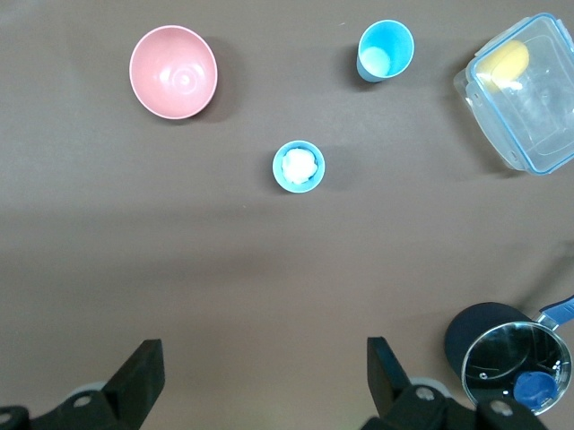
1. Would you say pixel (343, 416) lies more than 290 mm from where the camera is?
yep
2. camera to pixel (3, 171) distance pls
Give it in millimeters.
608 mm
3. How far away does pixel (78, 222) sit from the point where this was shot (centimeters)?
61.9 cm
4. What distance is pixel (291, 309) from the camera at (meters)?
0.633 m
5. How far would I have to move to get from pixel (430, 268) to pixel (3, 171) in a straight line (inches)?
30.5 in
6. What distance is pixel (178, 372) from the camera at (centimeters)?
66.3 cm
